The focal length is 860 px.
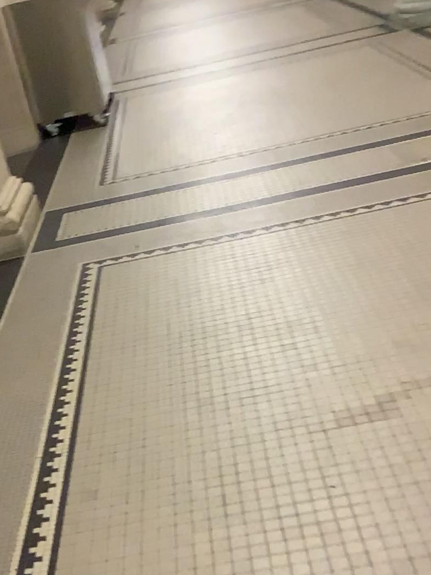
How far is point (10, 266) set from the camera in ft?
14.1

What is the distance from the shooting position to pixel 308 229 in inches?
156

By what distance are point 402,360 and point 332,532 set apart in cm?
83

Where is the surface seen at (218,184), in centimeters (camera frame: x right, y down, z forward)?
(1, -57, 488)

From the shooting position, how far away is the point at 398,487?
6.97ft

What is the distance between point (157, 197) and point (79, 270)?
1018 millimetres

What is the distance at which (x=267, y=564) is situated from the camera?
1.94m

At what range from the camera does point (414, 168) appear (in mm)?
4478

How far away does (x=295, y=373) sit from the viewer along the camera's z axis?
2.75m

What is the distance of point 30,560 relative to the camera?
82.8 inches

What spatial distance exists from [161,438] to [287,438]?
0.38m

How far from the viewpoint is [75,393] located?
2.88 m

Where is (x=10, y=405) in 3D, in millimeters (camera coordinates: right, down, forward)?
(-698, 399, 2889)

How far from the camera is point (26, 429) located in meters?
2.71

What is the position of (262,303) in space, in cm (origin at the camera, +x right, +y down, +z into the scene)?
(18, 6, 330)
